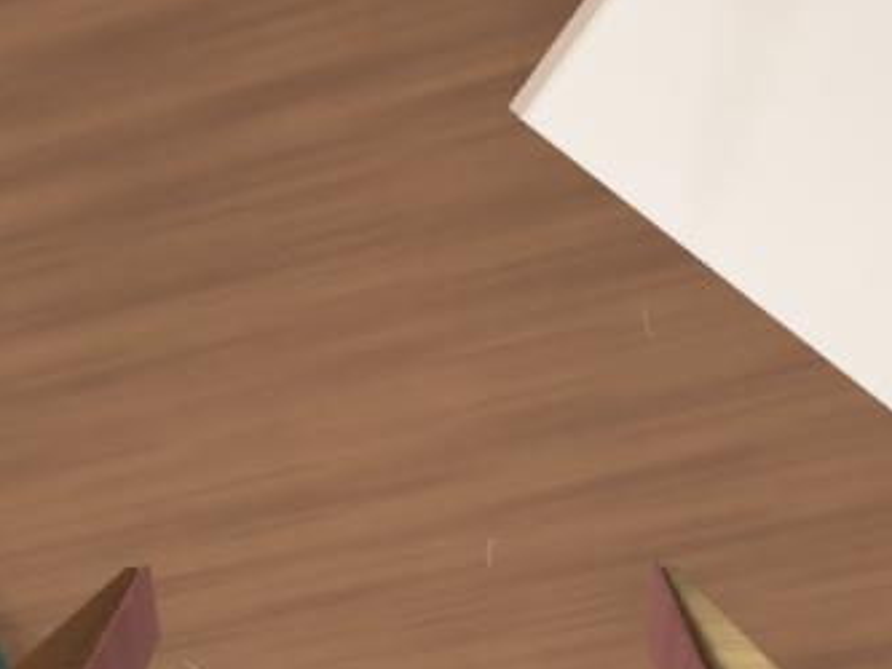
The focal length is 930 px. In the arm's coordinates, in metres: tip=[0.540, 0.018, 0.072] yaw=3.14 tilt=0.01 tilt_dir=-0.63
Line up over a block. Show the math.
Block: at (815, 116)
Where the gripper would land: (413, 439)
Error right in the picture ~ 0.066 m
Error up in the picture ~ 0.069 m
Picture right, in the arm's axes = (cos(yaw), sin(yaw)) = (cos(3.14), sin(3.14)) = (-1.000, 0.002)
Picture up, in the arm's axes = (-sin(yaw), cos(yaw)) = (-0.002, -1.000)
Move = error right * picture right + error up * picture up = 0.066 * (-1.000, 0.002) + 0.069 * (-0.002, -1.000) = (-0.066, -0.069) m
Target = tip + move = (0.540, 0.018) + (-0.066, -0.069) = (0.474, -0.051) m
Distance to move = sqrt((-0.066)**2 + (-0.069)**2) = 0.095 m
Lined up before the move (within 0.02 m)? 0.095 >= 0.02, so no
